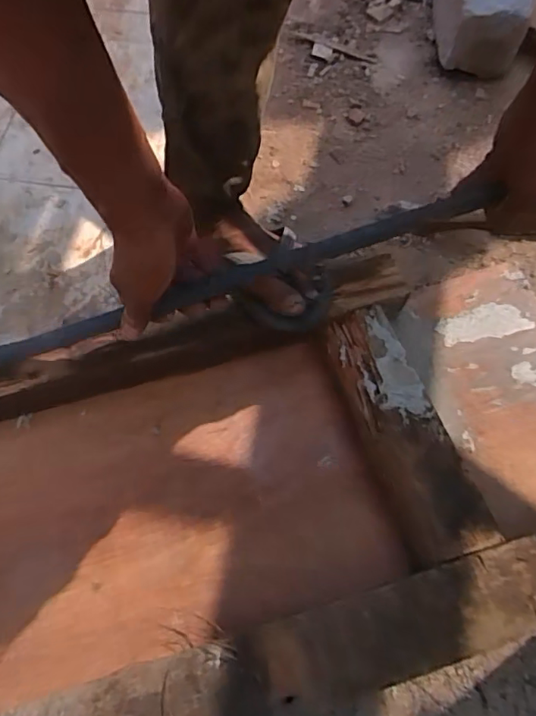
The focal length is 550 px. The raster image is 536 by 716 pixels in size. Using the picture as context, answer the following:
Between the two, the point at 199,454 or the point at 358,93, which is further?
the point at 358,93

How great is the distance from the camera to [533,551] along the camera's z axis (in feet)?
1.675

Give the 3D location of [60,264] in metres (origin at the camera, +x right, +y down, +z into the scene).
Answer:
(-0.287, -0.130, 0.722)

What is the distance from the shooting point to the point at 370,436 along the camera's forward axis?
574mm

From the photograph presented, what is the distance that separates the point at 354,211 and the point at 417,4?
1.403ft

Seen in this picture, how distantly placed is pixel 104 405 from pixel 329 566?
0.967ft

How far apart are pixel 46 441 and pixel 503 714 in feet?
1.677

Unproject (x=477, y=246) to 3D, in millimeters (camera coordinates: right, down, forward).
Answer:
(270, -147, 734)

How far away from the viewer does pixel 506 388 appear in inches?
25.50

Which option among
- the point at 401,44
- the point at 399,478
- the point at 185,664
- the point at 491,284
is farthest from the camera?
the point at 401,44

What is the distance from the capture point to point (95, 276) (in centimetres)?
71.3

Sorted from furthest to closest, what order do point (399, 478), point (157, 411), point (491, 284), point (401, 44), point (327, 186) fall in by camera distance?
point (401, 44)
point (327, 186)
point (491, 284)
point (157, 411)
point (399, 478)

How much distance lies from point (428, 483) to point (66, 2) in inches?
19.09

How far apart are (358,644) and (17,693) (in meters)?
0.299

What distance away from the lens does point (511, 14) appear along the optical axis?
0.739 m

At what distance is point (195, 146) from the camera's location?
0.536 metres

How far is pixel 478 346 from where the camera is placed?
2.171 feet

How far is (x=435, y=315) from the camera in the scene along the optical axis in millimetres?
685

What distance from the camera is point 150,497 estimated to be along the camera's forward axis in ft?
1.877

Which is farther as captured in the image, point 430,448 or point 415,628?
point 430,448

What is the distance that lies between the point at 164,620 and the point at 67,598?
9.6 cm

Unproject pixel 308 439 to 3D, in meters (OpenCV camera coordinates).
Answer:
(0.042, 0.086, 0.599)

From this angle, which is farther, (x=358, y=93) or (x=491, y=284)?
(x=358, y=93)
